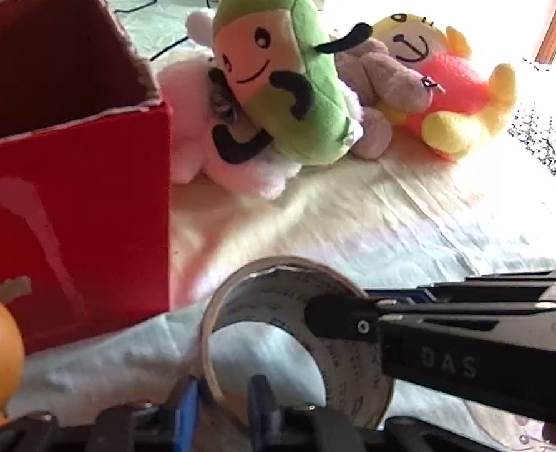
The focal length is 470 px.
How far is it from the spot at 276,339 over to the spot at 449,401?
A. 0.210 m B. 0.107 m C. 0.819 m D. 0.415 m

B.

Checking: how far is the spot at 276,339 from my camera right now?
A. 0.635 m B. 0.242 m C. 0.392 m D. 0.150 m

B.

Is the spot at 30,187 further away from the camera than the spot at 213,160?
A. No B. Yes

A.

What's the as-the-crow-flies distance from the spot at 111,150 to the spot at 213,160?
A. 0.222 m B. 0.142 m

B.

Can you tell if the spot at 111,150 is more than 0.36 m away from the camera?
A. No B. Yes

A.

